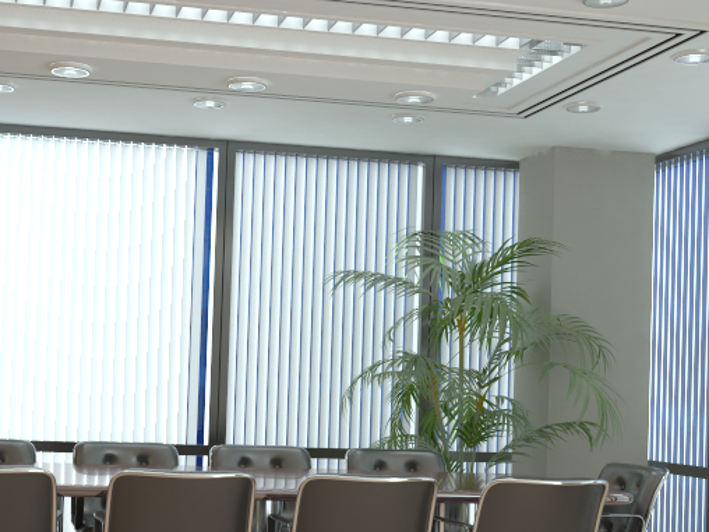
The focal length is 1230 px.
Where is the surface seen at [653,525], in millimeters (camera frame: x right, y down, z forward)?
(2242, 1962, 9456)

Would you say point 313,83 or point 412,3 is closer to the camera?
point 412,3

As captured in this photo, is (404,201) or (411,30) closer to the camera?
(411,30)

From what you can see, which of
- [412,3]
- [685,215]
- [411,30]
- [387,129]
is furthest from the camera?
[685,215]

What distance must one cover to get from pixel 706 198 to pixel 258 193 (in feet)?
10.5

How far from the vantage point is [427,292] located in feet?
28.8

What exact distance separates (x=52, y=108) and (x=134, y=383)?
6.86 feet

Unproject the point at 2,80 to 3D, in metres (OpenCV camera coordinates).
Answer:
(-2.15, -1.14, 7.42)

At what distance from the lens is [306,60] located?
6502mm

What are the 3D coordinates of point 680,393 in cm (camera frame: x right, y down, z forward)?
(236, 94, 925)

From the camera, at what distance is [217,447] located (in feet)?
24.9

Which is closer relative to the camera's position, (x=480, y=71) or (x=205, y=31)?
(x=205, y=31)

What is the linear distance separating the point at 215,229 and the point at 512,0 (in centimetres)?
378

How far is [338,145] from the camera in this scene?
932cm

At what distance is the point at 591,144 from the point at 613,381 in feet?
5.65

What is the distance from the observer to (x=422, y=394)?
926cm

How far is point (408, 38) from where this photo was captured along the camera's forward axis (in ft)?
21.3

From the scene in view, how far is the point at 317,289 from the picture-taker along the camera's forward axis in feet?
30.7

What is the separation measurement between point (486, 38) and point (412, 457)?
2.74 metres

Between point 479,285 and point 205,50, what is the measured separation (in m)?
2.83

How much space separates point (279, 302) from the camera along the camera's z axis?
929cm

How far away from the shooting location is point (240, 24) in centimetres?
624

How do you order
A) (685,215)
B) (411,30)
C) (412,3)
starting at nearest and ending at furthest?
(412,3)
(411,30)
(685,215)
